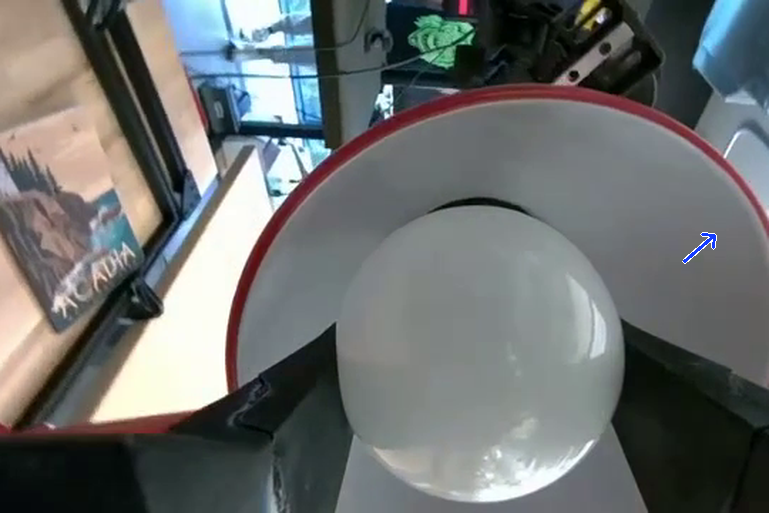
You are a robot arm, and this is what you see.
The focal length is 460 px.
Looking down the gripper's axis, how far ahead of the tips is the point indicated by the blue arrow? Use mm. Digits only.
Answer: 11
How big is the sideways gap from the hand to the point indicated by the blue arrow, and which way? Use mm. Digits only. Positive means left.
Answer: -56
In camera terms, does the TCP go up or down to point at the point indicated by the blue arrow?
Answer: up
